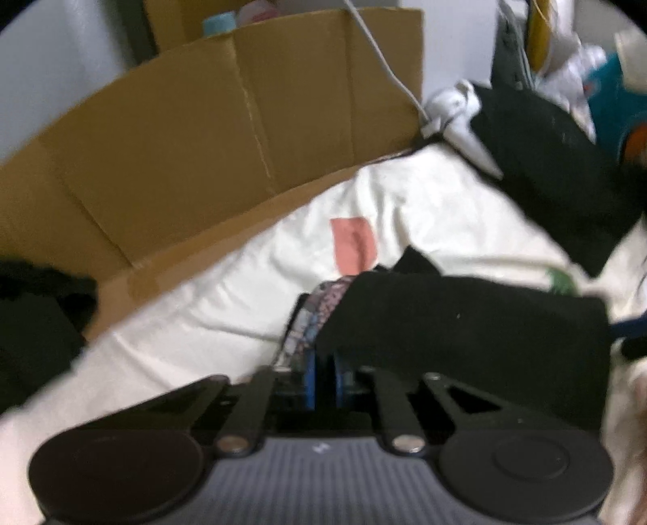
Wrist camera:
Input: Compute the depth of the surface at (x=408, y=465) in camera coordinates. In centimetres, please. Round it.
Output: 5 centimetres
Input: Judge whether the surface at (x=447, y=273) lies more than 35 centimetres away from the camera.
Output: No
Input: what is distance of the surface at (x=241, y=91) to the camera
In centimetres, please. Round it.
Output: 25 centimetres
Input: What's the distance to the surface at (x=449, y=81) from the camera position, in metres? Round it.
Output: 0.35 metres
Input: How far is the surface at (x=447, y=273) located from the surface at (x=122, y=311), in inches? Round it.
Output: 14 inches
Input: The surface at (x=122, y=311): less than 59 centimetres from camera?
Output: Yes
